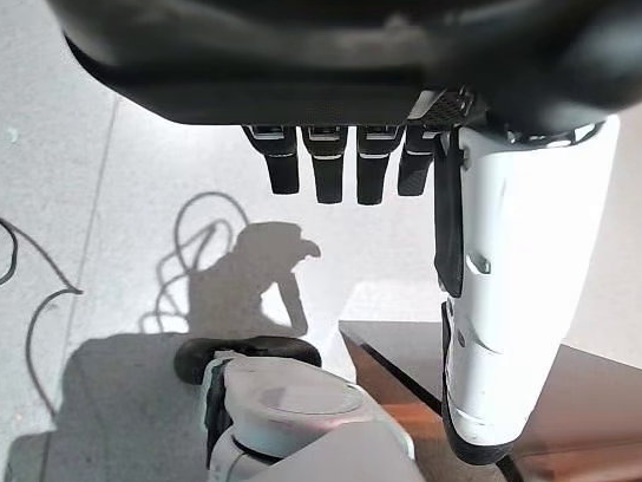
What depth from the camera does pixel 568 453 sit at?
18.1 cm

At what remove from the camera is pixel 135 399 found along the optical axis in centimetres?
48.1

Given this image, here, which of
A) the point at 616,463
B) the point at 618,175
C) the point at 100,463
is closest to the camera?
the point at 616,463

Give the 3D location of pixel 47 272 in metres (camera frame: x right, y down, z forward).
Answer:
(-0.324, 0.037, 0.488)

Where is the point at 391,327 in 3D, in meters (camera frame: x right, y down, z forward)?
(0.095, 0.115, 0.502)

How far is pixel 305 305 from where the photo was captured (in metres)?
0.532

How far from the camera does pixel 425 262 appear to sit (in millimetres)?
573

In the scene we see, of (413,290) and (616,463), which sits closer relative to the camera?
(616,463)

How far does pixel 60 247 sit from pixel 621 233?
878 millimetres

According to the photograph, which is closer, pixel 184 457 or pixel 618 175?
pixel 184 457

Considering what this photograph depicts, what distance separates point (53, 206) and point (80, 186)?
3.8 cm

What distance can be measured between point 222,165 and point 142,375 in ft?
0.929

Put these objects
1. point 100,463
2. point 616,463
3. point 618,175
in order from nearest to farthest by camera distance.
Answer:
point 616,463
point 100,463
point 618,175

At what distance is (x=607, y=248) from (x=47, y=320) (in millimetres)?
848

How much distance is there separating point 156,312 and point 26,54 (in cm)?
38.3

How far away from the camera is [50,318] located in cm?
48.1

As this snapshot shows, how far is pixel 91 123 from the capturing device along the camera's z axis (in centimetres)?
52.6

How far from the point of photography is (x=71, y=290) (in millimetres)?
489

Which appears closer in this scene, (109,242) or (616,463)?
(616,463)

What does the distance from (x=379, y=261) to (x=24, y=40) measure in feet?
1.859

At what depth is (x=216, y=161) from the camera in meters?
0.543

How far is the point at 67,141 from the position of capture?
1.698 ft

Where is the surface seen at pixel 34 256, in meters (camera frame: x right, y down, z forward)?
(-0.340, 0.018, 0.488)
